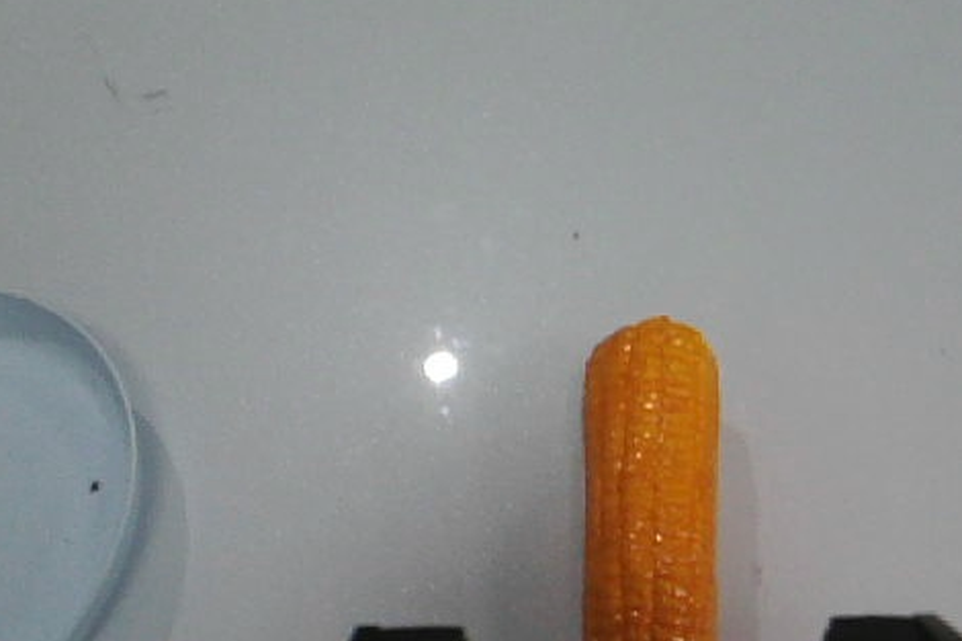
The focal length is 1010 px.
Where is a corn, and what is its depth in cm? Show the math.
Position in the image: (651, 375)
Edges: (586, 540), (715, 542)
Span in the image = sqrt((715 - 586)^2 + (542 - 540)^2) = 129 px
Physical span: about 3.8 cm
Distance = focal length * physical span / span in the image = 1010 * 3.8 / 129 = 29.8 cm
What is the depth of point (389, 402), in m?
0.360
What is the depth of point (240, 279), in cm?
38.7
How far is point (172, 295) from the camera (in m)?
0.385
